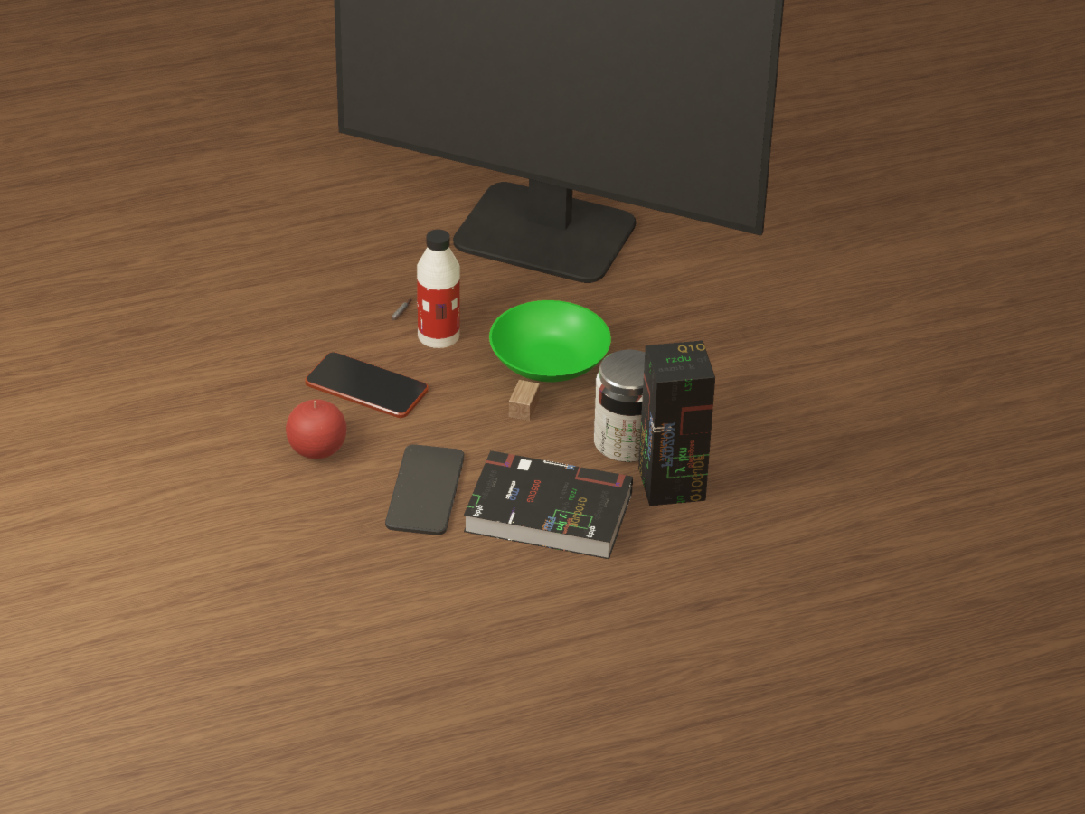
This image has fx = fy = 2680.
Input: How far into the scene is the jar at x=619, y=405, counting from the camera? Round it. Reply in plain English.
Output: Its depth is about 3.3 m.
Input: Could you estimate how far the phone at x=425, y=489 is from the camera? Round it. Reply in plain English.
Output: 3.3 m.
Input: Could you check which is nearer to the camera, the point at x=183, y=512 or the point at x=833, y=71? Reply in plain English.
Output: I'd say the point at x=183, y=512.
Input: Guess how far the point at x=240, y=651 is from the lens. Round it. Reply in plain English.
Output: About 3.1 m from the camera.
Input: How far from the phone at x=425, y=489 is the bottle at x=438, y=292? Round it. Reply in plain English.
Output: roughly 0.3 m
Input: Checking: how far is the box at x=676, y=422 from my camera right now? Round it. Reply in plain English.
Output: It's 3.2 m away.
